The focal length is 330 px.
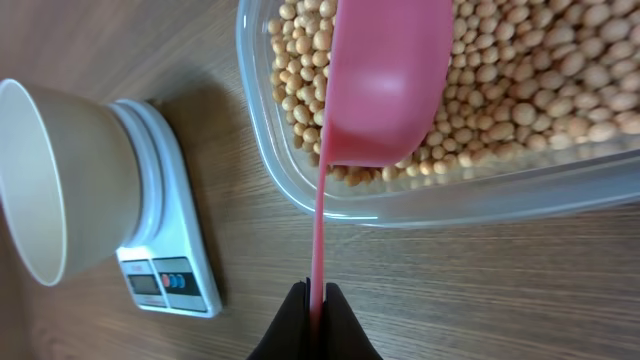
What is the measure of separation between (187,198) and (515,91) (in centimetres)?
25.7

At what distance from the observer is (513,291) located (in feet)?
0.513

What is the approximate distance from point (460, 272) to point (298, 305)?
0.125 m

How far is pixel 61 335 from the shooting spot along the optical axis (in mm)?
636

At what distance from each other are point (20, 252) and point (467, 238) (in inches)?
14.81

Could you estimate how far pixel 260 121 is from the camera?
140mm

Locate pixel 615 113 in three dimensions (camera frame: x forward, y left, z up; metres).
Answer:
(0.098, -0.091, 0.020)

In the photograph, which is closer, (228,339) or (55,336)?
(228,339)

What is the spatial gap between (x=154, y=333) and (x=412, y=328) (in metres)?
0.340

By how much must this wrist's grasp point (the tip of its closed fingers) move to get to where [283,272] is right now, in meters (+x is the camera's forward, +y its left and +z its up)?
(0.152, 0.025, -0.036)

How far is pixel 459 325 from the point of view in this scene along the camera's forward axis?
0.174 meters

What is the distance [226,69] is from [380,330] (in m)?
0.218

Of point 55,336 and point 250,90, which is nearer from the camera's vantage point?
point 250,90

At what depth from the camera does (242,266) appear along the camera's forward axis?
27.4cm

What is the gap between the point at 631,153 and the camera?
3.13 inches

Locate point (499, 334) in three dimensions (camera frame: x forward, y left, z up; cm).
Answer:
(16.3, -9.3, -7.8)

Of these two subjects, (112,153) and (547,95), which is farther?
(112,153)

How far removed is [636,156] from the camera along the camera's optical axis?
0.078 meters

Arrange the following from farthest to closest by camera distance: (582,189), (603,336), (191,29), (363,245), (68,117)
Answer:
(191,29), (68,117), (363,245), (603,336), (582,189)

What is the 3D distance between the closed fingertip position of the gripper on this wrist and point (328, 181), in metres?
0.057

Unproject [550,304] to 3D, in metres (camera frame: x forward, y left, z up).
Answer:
(0.148, -0.108, -0.058)

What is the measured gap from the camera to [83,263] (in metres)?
0.246

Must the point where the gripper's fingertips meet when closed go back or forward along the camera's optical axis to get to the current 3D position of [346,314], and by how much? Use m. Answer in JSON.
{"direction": "back", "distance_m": 0.023}

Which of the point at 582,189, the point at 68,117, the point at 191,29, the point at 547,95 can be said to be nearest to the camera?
the point at 582,189

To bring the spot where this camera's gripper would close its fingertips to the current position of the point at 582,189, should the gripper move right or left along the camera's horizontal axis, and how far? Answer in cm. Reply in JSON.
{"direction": "right", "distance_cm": 6.9}

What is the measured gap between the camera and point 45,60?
0.481 metres

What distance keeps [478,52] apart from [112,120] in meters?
0.273
